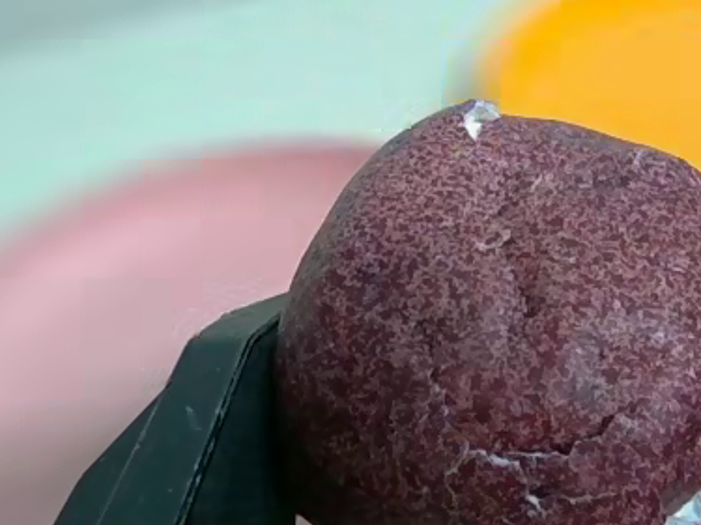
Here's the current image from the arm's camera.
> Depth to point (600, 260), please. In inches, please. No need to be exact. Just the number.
3
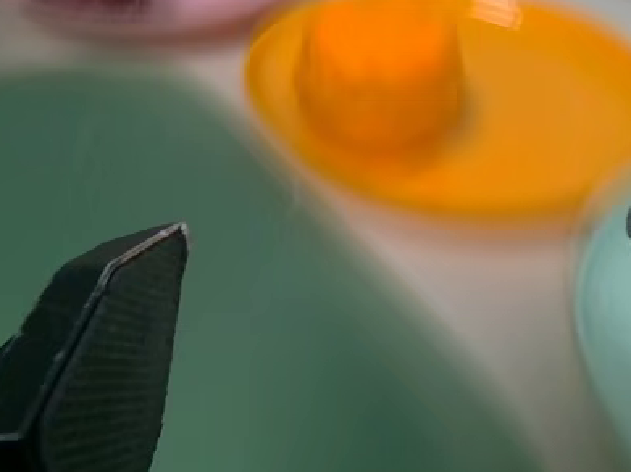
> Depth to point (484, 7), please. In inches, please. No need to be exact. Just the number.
14
